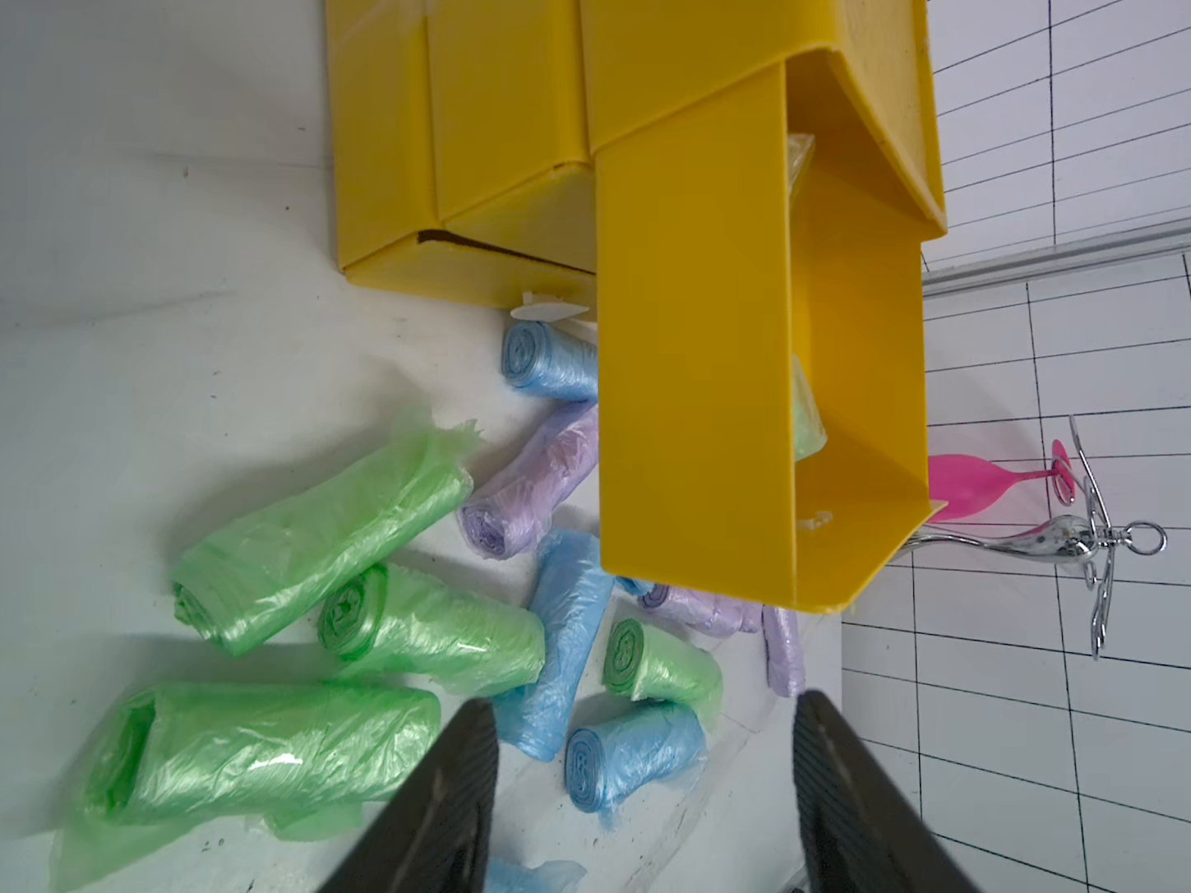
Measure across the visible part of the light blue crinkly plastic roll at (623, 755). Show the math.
True size ~ 10.0 cm
Edge pixels: (569, 794), (690, 708)
Apparent size = sqrt((690 - 569)**2 + (794 - 708)**2) = 148 px
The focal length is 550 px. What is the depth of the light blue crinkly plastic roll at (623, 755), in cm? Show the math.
Distance = focal length * true size / apparent size = 550 * 10.0 / 148 = 37.2 cm
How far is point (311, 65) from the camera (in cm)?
25.0
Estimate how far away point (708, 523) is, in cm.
13.7
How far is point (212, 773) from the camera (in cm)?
17.6
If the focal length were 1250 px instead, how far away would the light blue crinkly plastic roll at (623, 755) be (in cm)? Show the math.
Distance = focal length * true size / apparent size = 1250 * 10.0 / 148 = 84.5 cm
